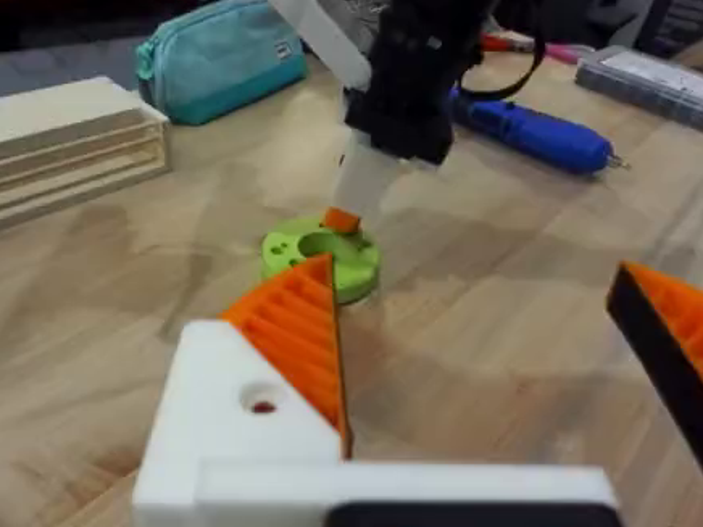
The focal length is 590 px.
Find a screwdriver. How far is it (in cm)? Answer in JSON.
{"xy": [547, 137], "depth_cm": 61.1}
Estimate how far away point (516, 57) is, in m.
0.898
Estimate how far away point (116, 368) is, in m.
0.354
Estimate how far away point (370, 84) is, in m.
0.346
